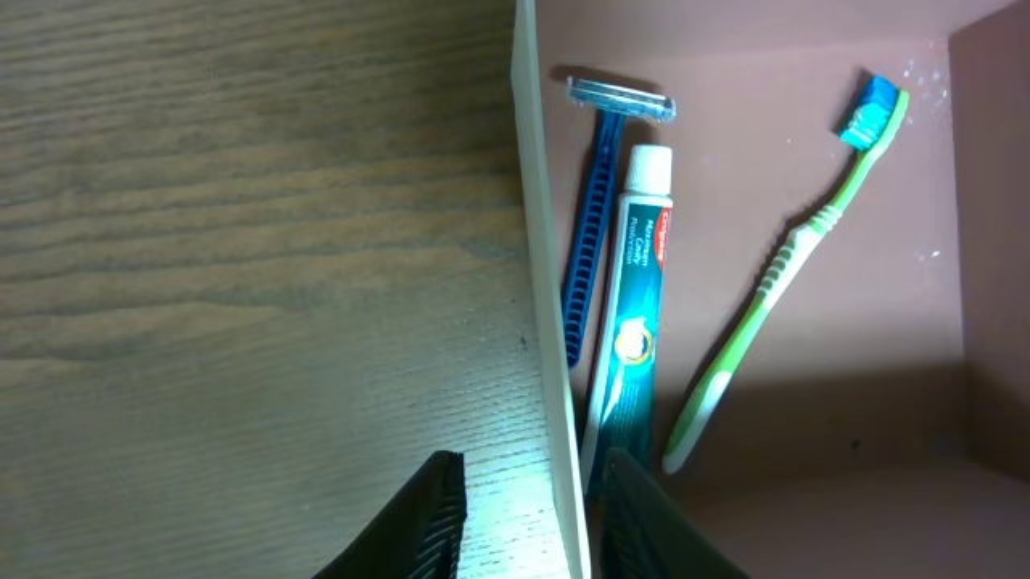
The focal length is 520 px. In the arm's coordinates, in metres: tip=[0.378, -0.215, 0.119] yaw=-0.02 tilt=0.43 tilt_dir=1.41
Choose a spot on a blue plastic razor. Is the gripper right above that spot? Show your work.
Blue plastic razor: at (620, 103)
Spot straight below the gripper: (497, 359)
Gap right in the picture ~ 0.047 m
Gap up in the picture ~ 0.105 m
Picture right, in the arm's axes = (cos(yaw), sin(yaw)) = (cos(-0.02), sin(-0.02)) = (1.000, -0.020)
Picture up, in the arm's axes = (-sin(yaw), cos(yaw)) = (0.020, 1.000)
Move = gap right * picture right + gap up * picture up = 0.047 * (1.000, -0.020) + 0.105 * (0.020, 1.000) = (0.049, 0.104) m
Goal = tip + move = (0.378, -0.215) + (0.049, 0.104) = (0.427, -0.111) m
Distance to move = sqrt(0.049**2 + 0.104**2) = 0.115 m
Lined up (within 0.02 m)? 0.115 >= 0.02, so no
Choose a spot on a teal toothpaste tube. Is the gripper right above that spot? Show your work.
Teal toothpaste tube: at (628, 346)
Spot straight below the gripper: (497, 359)
Gap right in the picture ~ 0.051 m
Gap up in the picture ~ 0.009 m
Picture right, in the arm's axes = (cos(yaw), sin(yaw)) = (cos(-0.02), sin(-0.02)) = (1.000, -0.020)
Picture up, in the arm's axes = (-sin(yaw), cos(yaw)) = (0.020, 1.000)
Move = gap right * picture right + gap up * picture up = 0.051 * (1.000, -0.020) + 0.009 * (0.020, 1.000) = (0.051, 0.008) m
Goal = tip + move = (0.378, -0.215) + (0.051, 0.008) = (0.429, -0.207) m
Distance to move = sqrt(0.051**2 + 0.008**2) = 0.052 m
Lined up (within 0.02 m)? 0.052 >= 0.02, so no
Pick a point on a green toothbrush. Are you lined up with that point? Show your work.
Green toothbrush: at (877, 118)
Spot straight below the gripper: (497, 359)
Gap right in the picture ~ 0.156 m
Gap up in the picture ~ 0.104 m
Picture right, in the arm's axes = (cos(yaw), sin(yaw)) = (cos(-0.02), sin(-0.02)) = (1.000, -0.020)
Picture up, in the arm's axes = (-sin(yaw), cos(yaw)) = (0.020, 1.000)
Move = gap right * picture right + gap up * picture up = 0.156 * (1.000, -0.020) + 0.104 * (0.020, 1.000) = (0.158, 0.101) m
Goal = tip + move = (0.378, -0.215) + (0.158, 0.101) = (0.536, -0.114) m
Distance to move = sqrt(0.158**2 + 0.101**2) = 0.188 m
Lined up (within 0.02 m)? 0.188 >= 0.02, so no
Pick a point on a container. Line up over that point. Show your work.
Container: at (853, 476)
Spot straight below the gripper: (497, 359)
Gap right in the picture ~ 0.157 m
Gap up in the picture ~ -0.051 m
Picture right, in the arm's axes = (cos(yaw), sin(yaw)) = (cos(-0.02), sin(-0.02)) = (1.000, -0.020)
Picture up, in the arm's axes = (-sin(yaw), cos(yaw)) = (0.020, 1.000)
Move = gap right * picture right + gap up * picture up = 0.157 * (1.000, -0.020) + (-0.051) * (0.020, 1.000) = (0.156, -0.054) m
Goal = tip + move = (0.378, -0.215) + (0.156, -0.054) = (0.534, -0.269) m
Distance to move = sqrt(0.156**2 + (-0.054)**2) = 0.165 m
Lined up before the move (within 0.02 m)? 0.165 >= 0.02, so no
